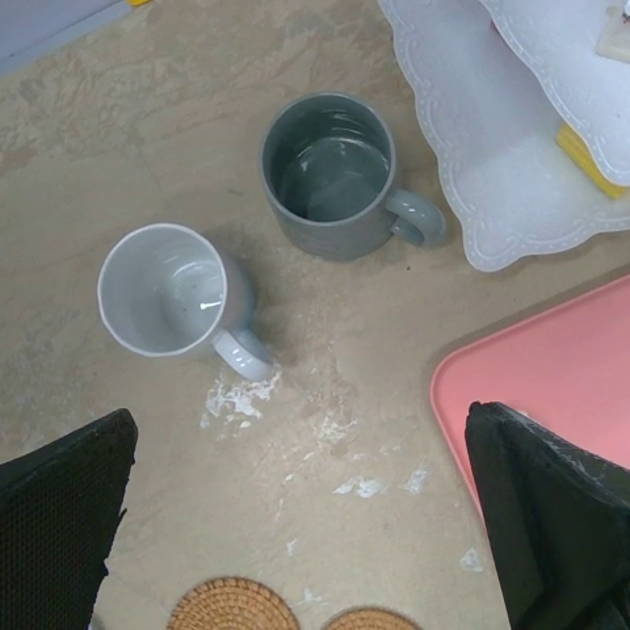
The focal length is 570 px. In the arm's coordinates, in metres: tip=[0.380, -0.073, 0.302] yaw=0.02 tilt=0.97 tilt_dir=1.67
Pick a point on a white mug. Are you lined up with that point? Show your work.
White mug: at (173, 285)
Where the gripper would land if it went straight down: (373, 403)
Offset right in the image ≈ -0.155 m
Offset up in the image ≈ 0.091 m
Image right, in the arm's axes = (cos(yaw), sin(yaw)) = (cos(0.02), sin(0.02)) = (1.000, 0.020)
Image up, in the arm's axes = (-sin(yaw), cos(yaw)) = (-0.020, 1.000)
Move = offset right · image right + offset up · image up = -0.155 · (1.000, 0.020) + 0.091 · (-0.020, 1.000) = (-0.157, 0.088) m
Goal = tip + move = (0.380, -0.073) + (-0.157, 0.088) = (0.223, 0.015) m
Length of the move = √((-0.157)² + 0.088²) = 0.180 m
Lined up (within 0.02 m)? 0.180 ≥ 0.02, so no
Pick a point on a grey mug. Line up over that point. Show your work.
Grey mug: at (340, 202)
Where the gripper would land if it went straight down: (373, 403)
Offset right in the image ≈ -0.024 m
Offset up in the image ≈ 0.154 m
Image right, in the arm's axes = (cos(yaw), sin(yaw)) = (cos(0.02), sin(0.02)) = (1.000, 0.020)
Image up, in the arm's axes = (-sin(yaw), cos(yaw)) = (-0.020, 1.000)
Move = offset right · image right + offset up · image up = -0.024 · (1.000, 0.020) + 0.154 · (-0.020, 1.000) = (-0.027, 0.154) m
Goal = tip + move = (0.380, -0.073) + (-0.027, 0.154) = (0.353, 0.081) m
Length of the move = √((-0.027)² + 0.154²) = 0.156 m
Already lined up (within 0.02 m)? 0.156 ≥ 0.02, so no
